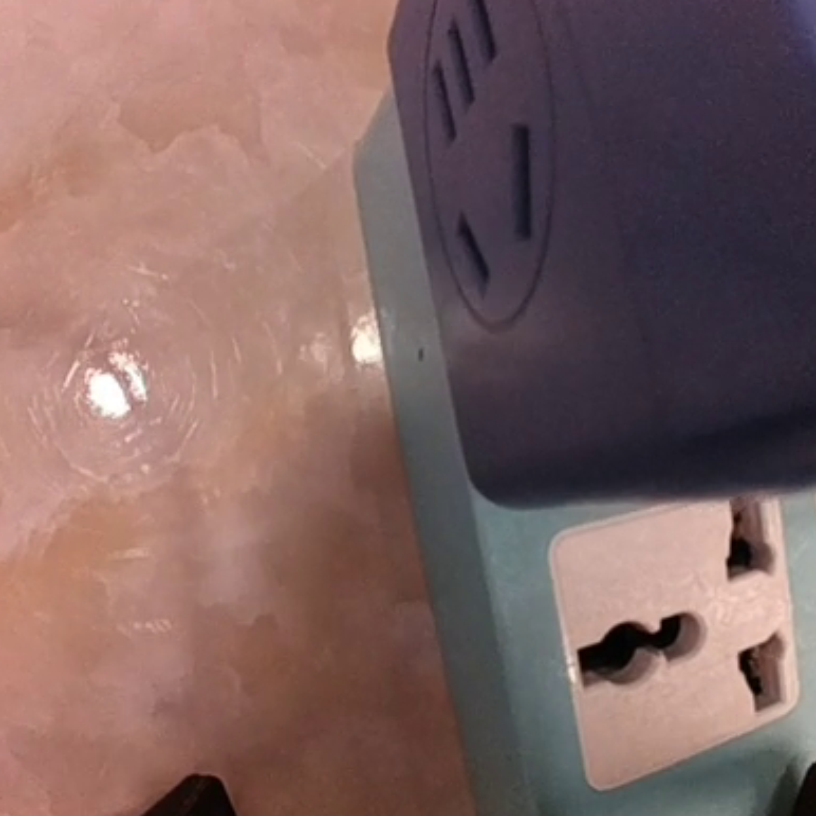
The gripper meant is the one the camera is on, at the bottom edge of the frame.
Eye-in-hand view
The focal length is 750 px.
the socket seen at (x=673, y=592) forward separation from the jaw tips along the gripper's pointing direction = 0.3 inches
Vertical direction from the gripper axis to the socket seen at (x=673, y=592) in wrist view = up
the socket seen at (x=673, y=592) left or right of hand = right
